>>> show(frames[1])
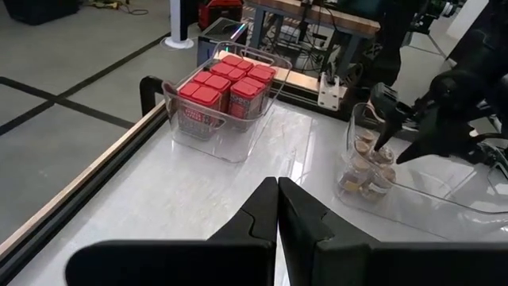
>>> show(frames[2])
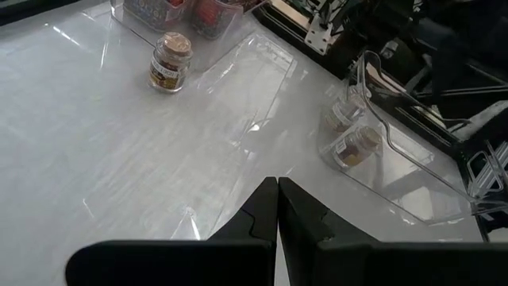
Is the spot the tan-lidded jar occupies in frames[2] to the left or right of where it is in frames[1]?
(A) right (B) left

(B) left

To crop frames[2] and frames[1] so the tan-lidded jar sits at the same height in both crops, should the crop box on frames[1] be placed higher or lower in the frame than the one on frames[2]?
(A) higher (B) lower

(B) lower

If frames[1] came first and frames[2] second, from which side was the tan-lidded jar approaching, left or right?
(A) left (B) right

(B) right

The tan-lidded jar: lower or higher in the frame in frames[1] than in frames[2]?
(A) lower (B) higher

(A) lower

